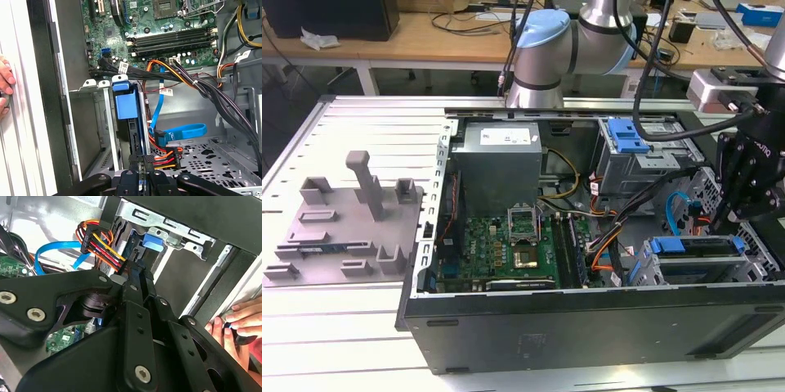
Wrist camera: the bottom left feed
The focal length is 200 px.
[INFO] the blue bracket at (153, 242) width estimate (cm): 1.1
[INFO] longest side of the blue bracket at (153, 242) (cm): 1.7
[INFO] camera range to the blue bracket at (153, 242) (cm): 16.3
